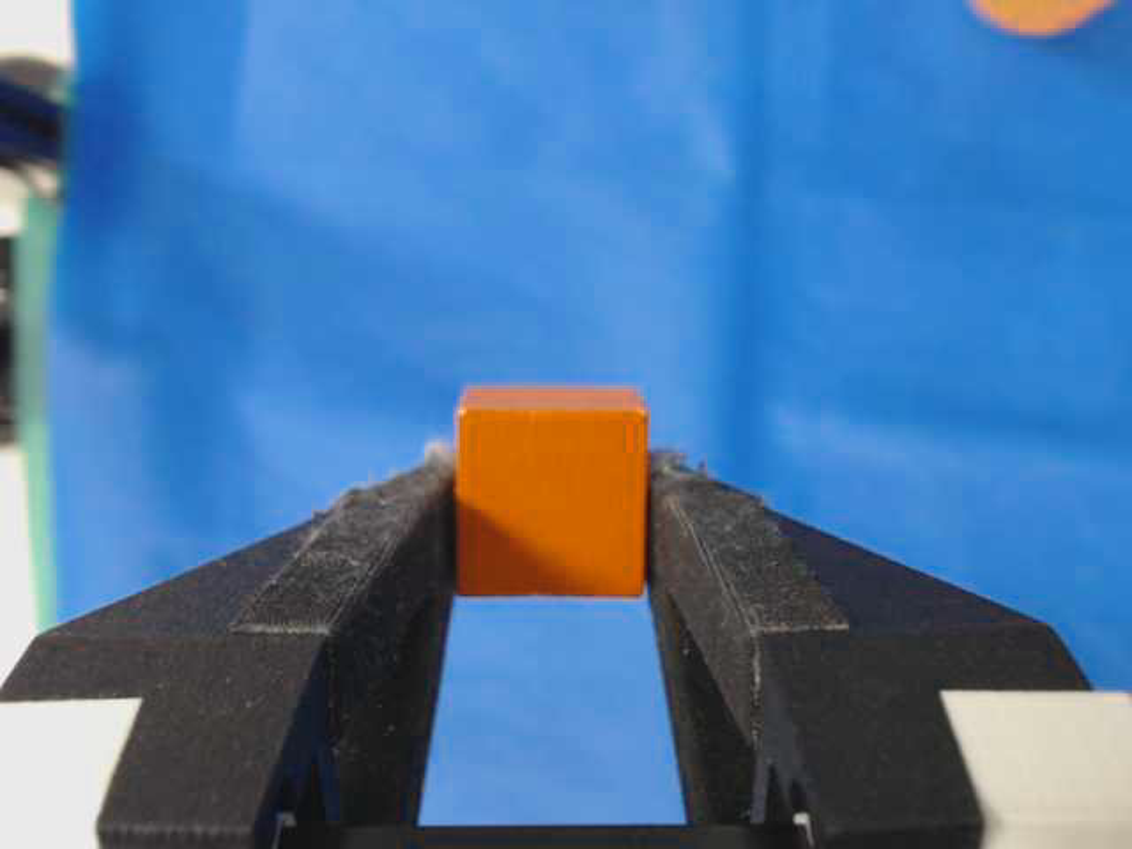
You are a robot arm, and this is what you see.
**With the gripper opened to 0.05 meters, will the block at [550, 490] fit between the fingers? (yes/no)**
Yes.

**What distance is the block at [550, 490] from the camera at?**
About 15.0 centimeters.

